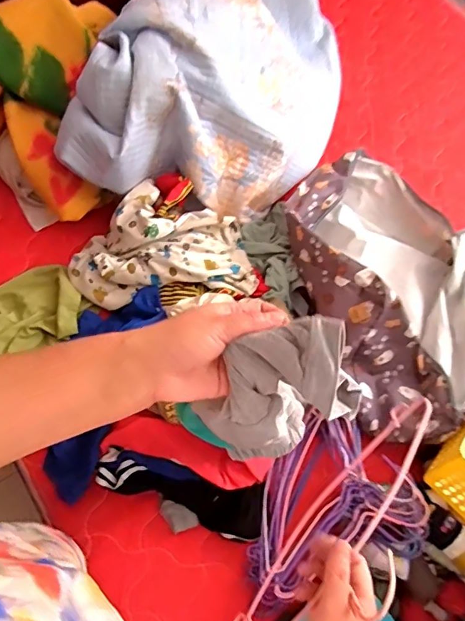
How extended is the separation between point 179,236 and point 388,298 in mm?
450

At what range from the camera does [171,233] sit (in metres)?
1.04

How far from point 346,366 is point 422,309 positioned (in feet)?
0.72

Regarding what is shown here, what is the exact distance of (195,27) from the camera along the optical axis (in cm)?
103.6

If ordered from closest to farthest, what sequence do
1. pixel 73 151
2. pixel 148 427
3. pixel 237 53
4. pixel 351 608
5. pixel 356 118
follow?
pixel 351 608, pixel 148 427, pixel 73 151, pixel 237 53, pixel 356 118

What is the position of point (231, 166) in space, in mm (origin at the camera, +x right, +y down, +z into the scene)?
(-3, -330, 1112)

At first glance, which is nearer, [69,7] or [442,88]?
[69,7]

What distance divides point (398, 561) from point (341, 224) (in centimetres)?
70.0

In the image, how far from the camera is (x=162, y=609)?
2.760ft

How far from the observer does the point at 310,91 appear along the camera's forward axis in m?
1.22

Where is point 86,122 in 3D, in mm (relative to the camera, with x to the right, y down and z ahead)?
(-298, -383, 970)

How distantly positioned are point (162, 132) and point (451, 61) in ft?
3.22

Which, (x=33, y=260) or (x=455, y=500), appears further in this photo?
(x=33, y=260)

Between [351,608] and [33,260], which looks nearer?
[351,608]

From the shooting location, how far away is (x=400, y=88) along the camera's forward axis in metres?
1.40

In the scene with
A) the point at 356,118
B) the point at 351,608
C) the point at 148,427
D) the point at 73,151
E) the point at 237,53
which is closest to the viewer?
the point at 351,608

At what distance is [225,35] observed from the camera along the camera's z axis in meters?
1.07

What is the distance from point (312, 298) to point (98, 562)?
0.66 m

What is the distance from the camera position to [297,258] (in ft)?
3.40

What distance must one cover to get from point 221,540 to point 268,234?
659mm

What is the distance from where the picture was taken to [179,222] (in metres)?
1.07

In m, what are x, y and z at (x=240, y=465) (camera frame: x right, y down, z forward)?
(0.014, 0.282, 0.869)

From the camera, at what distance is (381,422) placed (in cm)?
97.3
